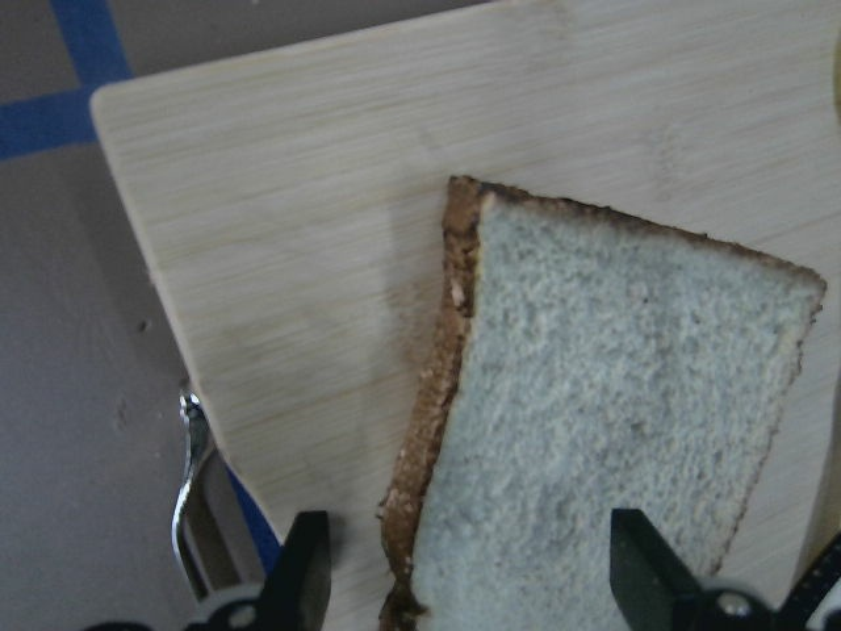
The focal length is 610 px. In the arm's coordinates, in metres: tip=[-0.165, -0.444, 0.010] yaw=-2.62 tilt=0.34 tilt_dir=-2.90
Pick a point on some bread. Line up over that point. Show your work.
Bread: at (614, 360)
Going straight down, the gripper lands at: (468, 535)
Offset right in the image ≈ 0.033 m
Offset up in the image ≈ 0.047 m
Image right, in the arm's axes = (cos(yaw), sin(yaw)) = (cos(-2.62), sin(-2.62)) = (-0.867, -0.498)
Image up, in the arm's axes = (-sin(yaw), cos(yaw)) = (0.498, -0.867)
Move = offset right × image right + offset up × image up = 0.033 × (-0.867, -0.498) + 0.047 × (0.498, -0.867) = (-0.005, -0.057) m
Target = tip + move = (-0.165, -0.444) + (-0.005, -0.057) = (-0.170, -0.501) m
Length of the move = √((-0.005)² + (-0.057)²) = 0.057 m
Lined up to begin with (within 0.02 m)? 0.057 ≥ 0.02, so no
